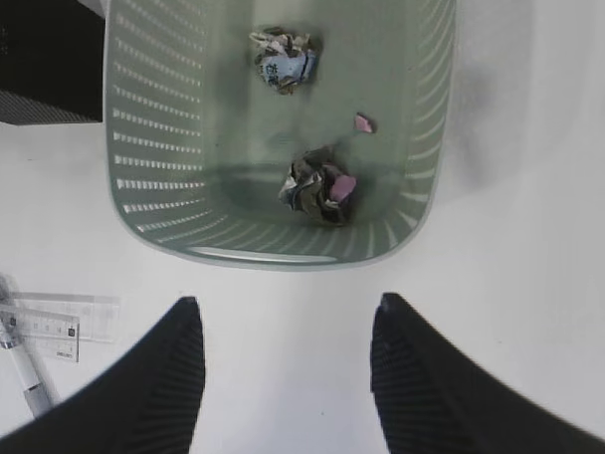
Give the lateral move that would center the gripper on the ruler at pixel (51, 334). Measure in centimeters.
left 15.7

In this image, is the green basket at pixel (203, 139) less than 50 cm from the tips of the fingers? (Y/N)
Y.

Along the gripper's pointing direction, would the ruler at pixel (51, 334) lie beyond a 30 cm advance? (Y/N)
N.

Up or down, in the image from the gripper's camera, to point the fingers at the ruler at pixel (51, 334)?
down

